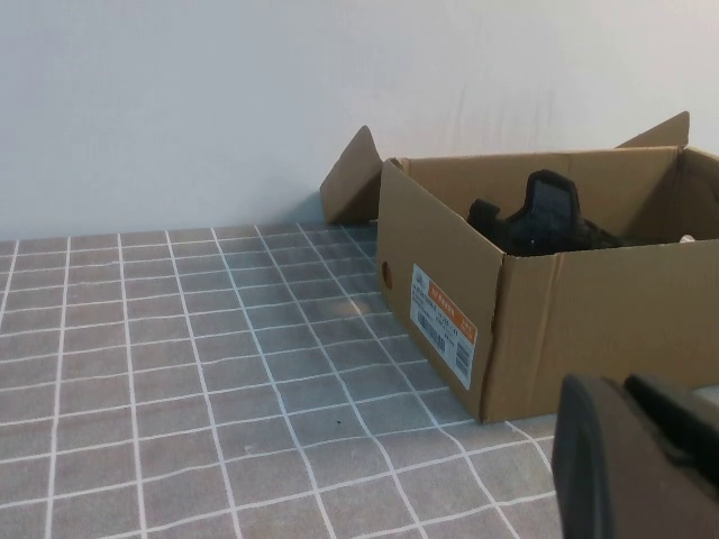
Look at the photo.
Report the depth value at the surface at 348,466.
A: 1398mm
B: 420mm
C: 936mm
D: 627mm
B: 420mm
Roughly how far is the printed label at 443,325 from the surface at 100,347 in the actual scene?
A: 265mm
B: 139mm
A: 265mm
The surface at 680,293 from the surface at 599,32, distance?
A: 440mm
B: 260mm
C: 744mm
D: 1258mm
A: 440mm
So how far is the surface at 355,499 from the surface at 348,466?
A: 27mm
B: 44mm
A: 27mm
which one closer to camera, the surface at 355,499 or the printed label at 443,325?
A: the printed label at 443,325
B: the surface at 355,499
B: the surface at 355,499
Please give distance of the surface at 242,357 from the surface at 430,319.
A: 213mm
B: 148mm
B: 148mm
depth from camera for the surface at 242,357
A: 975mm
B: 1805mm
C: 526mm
C: 526mm
